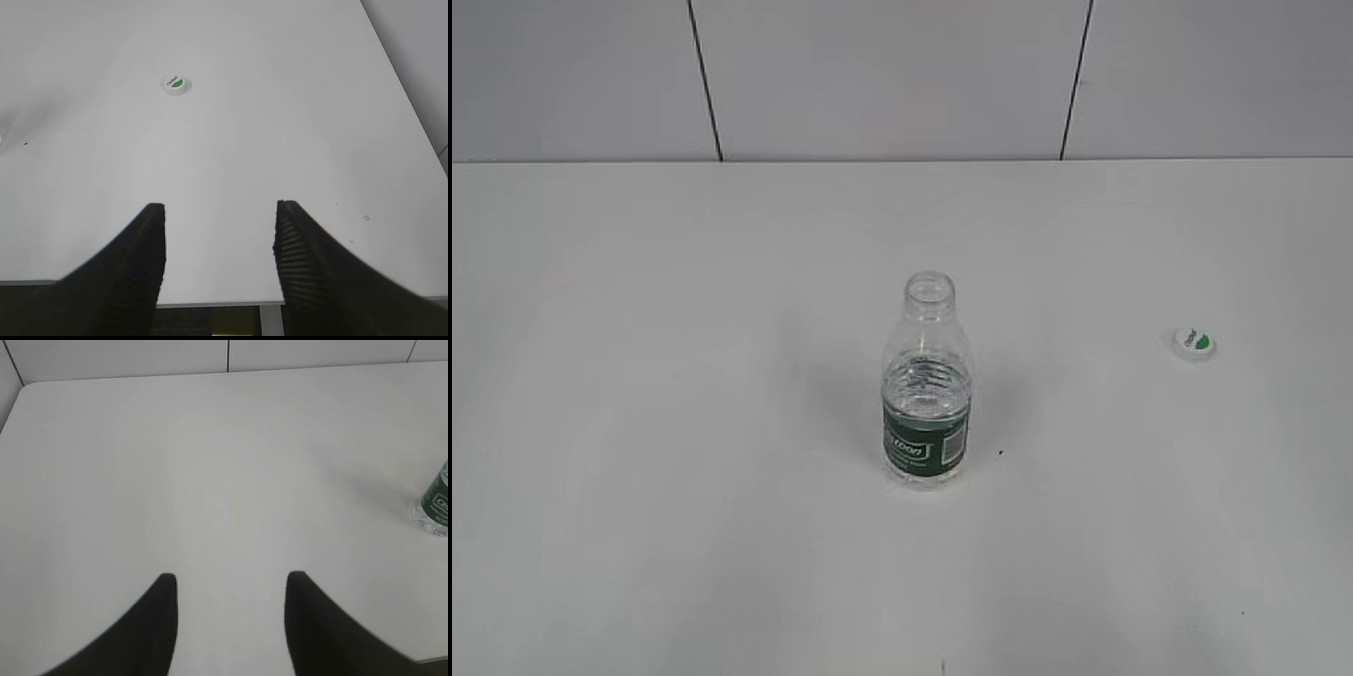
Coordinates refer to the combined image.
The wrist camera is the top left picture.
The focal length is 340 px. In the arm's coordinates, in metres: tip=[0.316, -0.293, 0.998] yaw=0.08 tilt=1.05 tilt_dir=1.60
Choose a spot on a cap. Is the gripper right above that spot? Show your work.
Cap: at (175, 83)
Going straight down, the gripper lands at: (198, 333)
Gap right in the image ≈ -0.038 m
Gap up in the image ≈ 0.304 m
Image right, in the arm's axes = (cos(yaw), sin(yaw)) = (cos(0.08), sin(0.08)) = (0.997, 0.080)
Image up, in the arm's axes = (-sin(yaw), cos(yaw)) = (-0.080, 0.997)
Move = gap right · image right + gap up · image up = -0.038 · (0.997, 0.080) + 0.304 · (-0.080, 0.997) = (-0.062, 0.300) m
Goal = tip + move = (0.316, -0.293) + (-0.062, 0.300) = (0.254, 0.007) m
Distance to move = √((-0.062)² + 0.300²) = 0.306 m
Lined up (within 0.02 m)? 0.306 ≥ 0.02, so no
